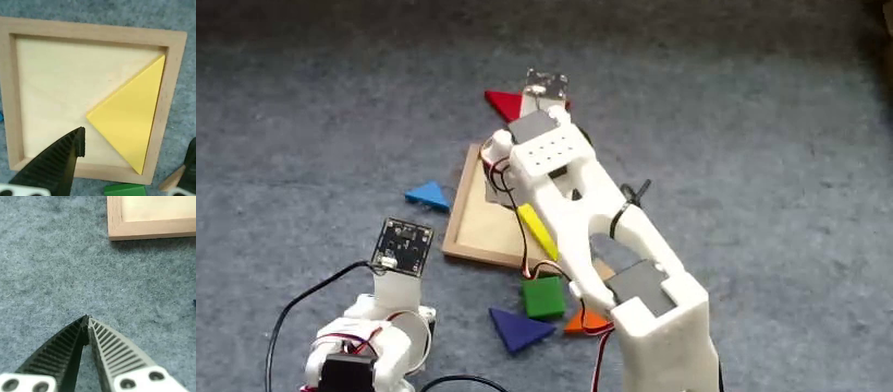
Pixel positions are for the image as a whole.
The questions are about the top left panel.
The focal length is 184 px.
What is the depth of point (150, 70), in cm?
12.2
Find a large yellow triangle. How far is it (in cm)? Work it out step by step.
Location: (132, 118)
Edge pixels: (97, 103), (154, 115)
Size in pixels = √((154 − 97)² + (115 − 103)²) = 58 px
Real size ≈ 4.2 cm
Distance = focal length × real size ÷ size in pixels = 184 × 4.2 ÷ 58 = 13.3 cm
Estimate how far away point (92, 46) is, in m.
0.125
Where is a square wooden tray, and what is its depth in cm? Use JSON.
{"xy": [85, 29], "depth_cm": 11.5}
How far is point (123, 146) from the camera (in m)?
0.142
